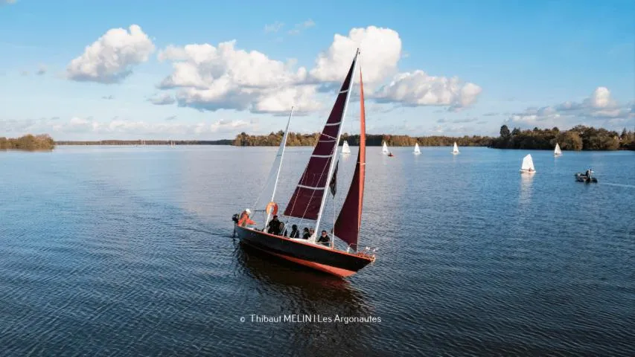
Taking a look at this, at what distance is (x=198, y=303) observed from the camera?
76.4ft

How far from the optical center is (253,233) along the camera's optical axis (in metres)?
32.6

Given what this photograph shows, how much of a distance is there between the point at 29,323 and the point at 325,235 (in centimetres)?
1619

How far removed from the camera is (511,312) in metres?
22.4

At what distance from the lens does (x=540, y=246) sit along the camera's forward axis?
115 ft

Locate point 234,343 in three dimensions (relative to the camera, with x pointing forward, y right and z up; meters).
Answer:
(19.27, -3.51, -7.04)

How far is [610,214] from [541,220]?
31.2ft

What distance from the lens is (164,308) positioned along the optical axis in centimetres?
2264

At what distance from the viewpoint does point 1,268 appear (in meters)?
28.0

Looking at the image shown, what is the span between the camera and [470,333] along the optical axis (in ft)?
66.4

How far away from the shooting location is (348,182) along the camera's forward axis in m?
79.8

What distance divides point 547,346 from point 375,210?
32437 mm

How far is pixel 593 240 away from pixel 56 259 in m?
40.4

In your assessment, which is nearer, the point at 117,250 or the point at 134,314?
the point at 134,314

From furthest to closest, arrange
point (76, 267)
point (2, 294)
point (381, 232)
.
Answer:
point (381, 232) > point (76, 267) > point (2, 294)

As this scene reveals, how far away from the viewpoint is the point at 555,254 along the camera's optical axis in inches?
1286

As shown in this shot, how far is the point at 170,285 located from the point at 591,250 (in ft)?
98.3

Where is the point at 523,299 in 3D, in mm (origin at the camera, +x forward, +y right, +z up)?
(24141, 10985, -6444)

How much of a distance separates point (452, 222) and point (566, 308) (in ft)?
69.0

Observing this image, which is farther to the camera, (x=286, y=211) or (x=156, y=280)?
(x=286, y=211)

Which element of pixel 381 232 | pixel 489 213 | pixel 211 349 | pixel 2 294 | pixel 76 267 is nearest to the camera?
pixel 211 349

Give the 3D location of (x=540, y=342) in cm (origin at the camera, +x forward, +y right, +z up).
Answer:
(1944, 958, -704)
